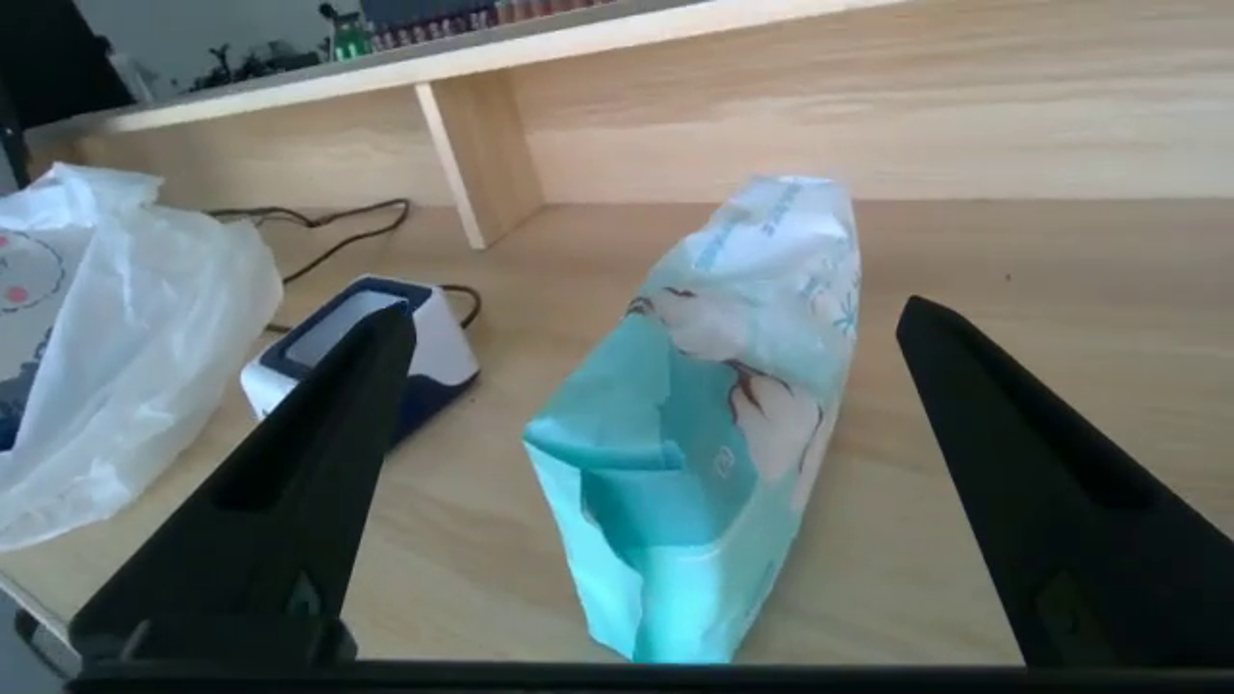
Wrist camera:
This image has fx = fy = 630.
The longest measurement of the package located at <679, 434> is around 8.3 inches.
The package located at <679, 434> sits 7.0 inches from the camera.
